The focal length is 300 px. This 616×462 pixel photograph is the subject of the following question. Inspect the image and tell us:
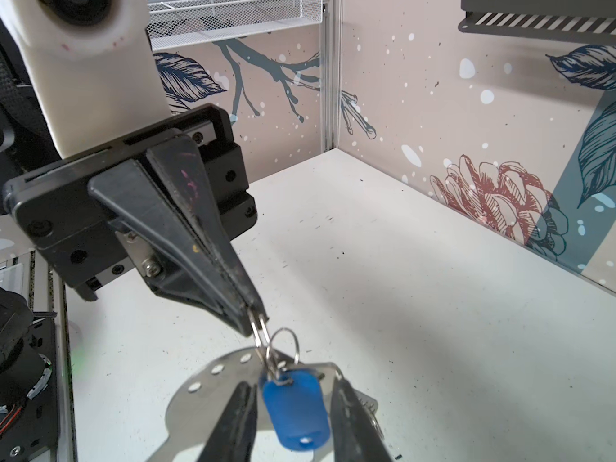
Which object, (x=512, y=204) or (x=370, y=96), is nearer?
(x=512, y=204)

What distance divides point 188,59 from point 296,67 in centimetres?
27.3

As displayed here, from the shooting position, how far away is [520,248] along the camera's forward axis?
559mm

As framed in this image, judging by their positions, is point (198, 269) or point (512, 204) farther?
point (512, 204)

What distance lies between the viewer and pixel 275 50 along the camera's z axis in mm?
712

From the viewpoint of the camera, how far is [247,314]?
0.332 ft

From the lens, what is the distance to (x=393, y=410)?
37.2 centimetres

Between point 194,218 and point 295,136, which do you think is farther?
point 295,136

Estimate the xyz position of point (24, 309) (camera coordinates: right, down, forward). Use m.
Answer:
(-0.341, 0.088, 0.350)

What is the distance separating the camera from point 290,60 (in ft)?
2.45

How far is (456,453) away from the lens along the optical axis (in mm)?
341

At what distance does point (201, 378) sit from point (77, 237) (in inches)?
3.23

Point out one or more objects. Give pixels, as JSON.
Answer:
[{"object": "keyring", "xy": [296, 413]}, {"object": "small metal ring", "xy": [259, 332]}]

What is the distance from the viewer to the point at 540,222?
22.17 inches

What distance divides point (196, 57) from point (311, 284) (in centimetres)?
50.3

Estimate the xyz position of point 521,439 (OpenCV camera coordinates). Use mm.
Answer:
(230, 211, 348)

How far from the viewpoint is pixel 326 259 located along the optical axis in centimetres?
55.5

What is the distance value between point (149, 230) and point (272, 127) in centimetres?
74.2
